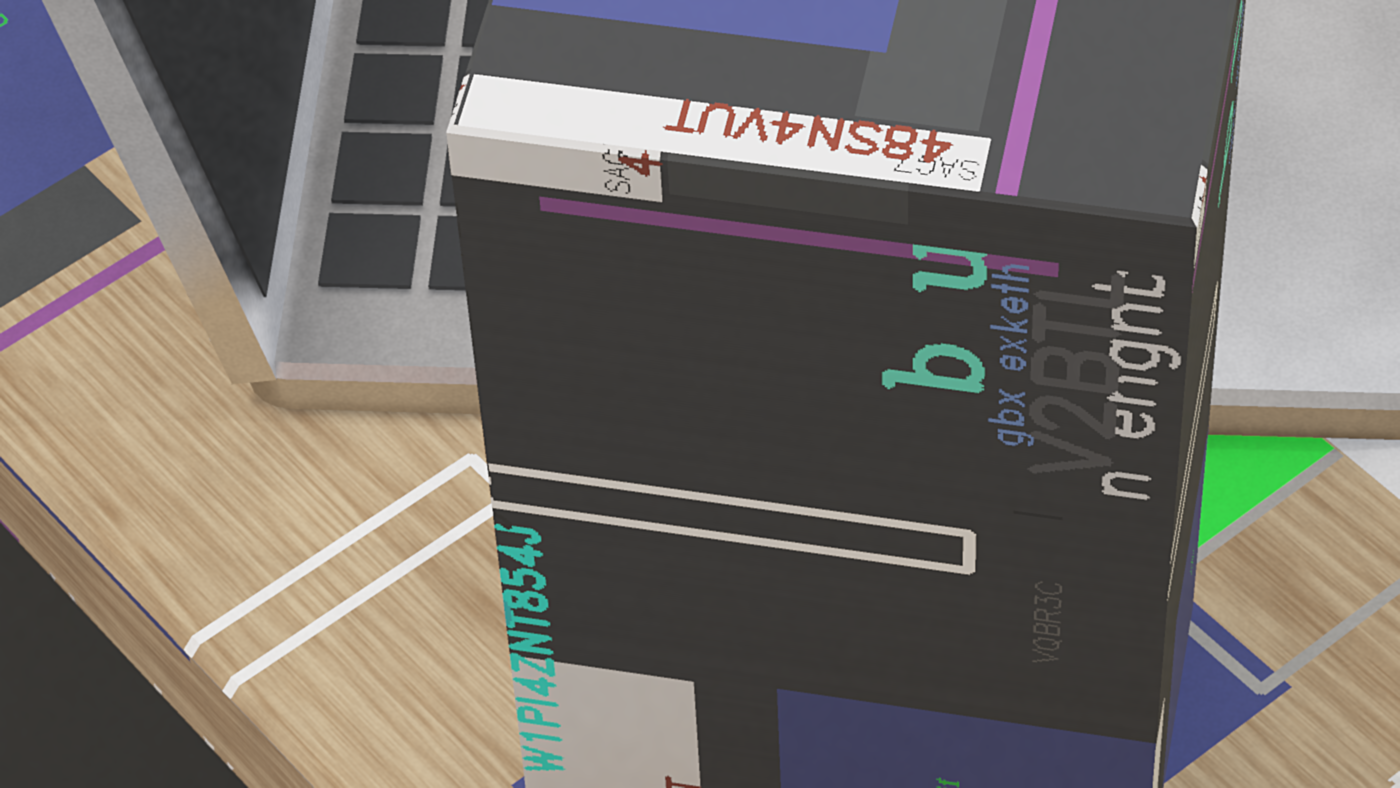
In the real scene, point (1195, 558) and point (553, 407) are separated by 14 cm, point to point.
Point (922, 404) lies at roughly 59 cm from the camera.
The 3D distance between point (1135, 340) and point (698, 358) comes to 6 cm.
